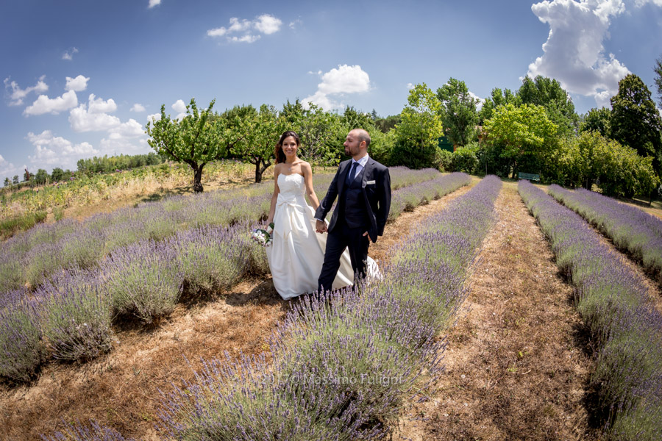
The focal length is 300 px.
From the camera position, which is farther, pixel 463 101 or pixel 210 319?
pixel 463 101

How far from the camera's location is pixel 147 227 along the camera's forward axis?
5.38 metres

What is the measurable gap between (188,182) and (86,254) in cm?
1287

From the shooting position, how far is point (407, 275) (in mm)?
2832

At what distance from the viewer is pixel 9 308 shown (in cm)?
263

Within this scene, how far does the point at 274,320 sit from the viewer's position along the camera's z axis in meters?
3.12

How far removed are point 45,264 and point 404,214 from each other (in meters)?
7.29

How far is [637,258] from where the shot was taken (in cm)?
562

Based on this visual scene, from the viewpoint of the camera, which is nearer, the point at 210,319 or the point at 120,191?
the point at 210,319

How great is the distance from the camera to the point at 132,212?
23.0 ft

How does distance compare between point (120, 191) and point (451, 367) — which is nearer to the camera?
point (451, 367)

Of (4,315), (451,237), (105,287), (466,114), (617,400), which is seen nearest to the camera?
(617,400)

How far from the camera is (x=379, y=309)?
7.05ft

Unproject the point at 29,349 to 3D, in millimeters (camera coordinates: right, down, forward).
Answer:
(-2534, 1086, 2498)

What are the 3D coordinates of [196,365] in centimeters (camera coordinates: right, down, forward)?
(-113, 123, 251)

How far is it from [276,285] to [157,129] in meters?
10.9

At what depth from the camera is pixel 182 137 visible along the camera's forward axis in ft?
38.1

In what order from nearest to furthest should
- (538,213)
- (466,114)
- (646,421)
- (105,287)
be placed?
(646,421)
(105,287)
(538,213)
(466,114)

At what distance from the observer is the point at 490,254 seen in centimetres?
523

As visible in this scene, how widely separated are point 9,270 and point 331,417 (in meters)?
4.83

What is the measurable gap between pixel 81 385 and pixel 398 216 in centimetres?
668

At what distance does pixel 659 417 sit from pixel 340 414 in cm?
182

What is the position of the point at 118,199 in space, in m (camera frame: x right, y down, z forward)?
(-8.84, -0.87, 12.37)
